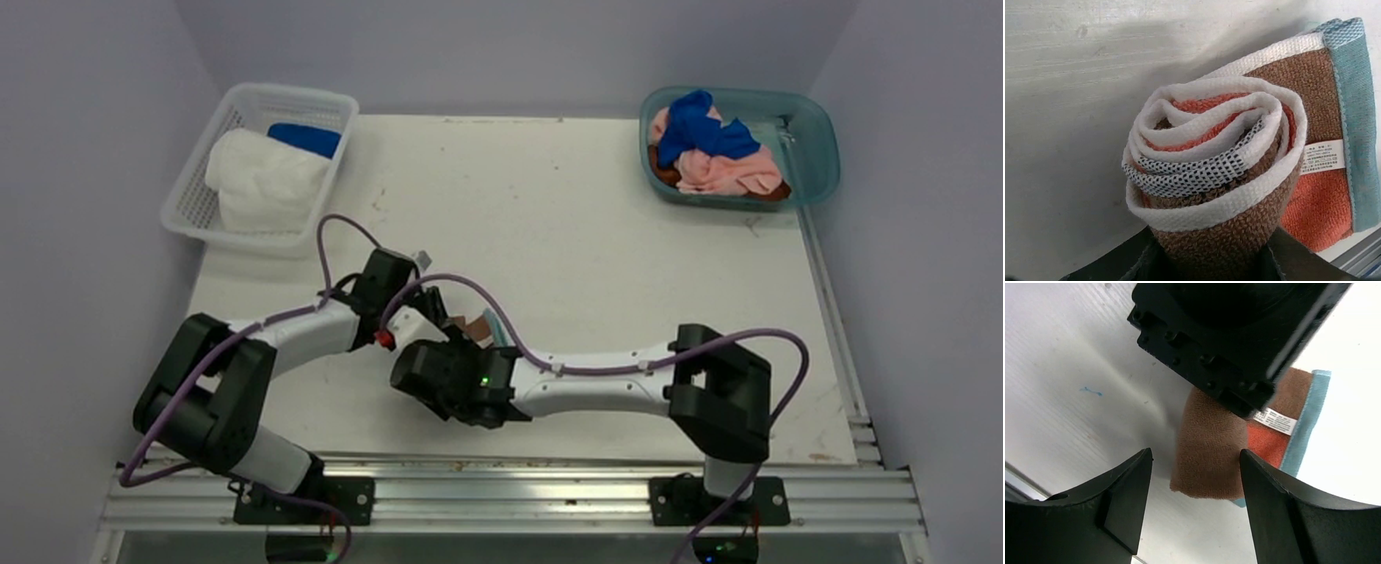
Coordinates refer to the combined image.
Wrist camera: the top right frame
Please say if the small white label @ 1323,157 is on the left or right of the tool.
Should be right.
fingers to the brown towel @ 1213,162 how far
Around 61 mm to the brown towel @ 1213,162.
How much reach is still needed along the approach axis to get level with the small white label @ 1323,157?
Something like 19 mm.
